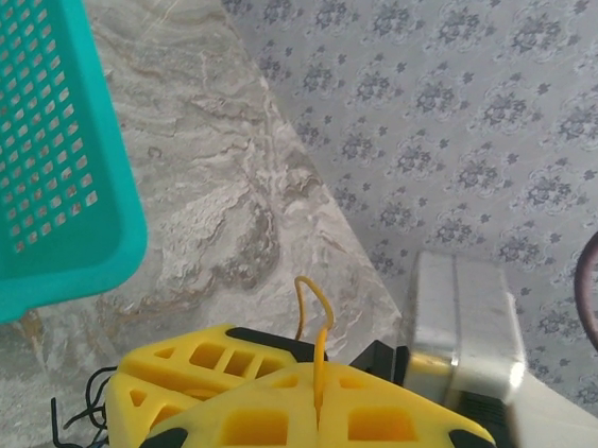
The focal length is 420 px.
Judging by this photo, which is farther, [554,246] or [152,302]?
[554,246]

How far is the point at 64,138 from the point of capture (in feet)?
0.76

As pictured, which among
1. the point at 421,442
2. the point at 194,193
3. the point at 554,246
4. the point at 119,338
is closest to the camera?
the point at 421,442

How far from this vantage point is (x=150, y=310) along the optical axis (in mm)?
314

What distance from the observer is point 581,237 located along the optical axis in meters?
0.50

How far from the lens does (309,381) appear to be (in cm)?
7.9

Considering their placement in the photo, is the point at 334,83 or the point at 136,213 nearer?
the point at 136,213

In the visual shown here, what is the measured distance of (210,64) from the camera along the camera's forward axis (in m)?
0.49

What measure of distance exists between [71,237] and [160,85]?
0.784ft

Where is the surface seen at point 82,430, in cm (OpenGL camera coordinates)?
(-13.1, -12.5, -25.1)

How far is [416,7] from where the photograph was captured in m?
0.52

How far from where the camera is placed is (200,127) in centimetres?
43.3

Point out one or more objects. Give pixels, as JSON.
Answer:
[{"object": "thin orange-yellow wire", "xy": [318, 346]}]

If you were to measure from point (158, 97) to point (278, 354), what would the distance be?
338 mm

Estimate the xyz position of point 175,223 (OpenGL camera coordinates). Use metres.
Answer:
(-0.106, 0.000, -0.363)

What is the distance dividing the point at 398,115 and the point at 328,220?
177mm

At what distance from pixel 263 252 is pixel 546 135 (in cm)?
36.3

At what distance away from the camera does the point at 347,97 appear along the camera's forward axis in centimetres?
59.7
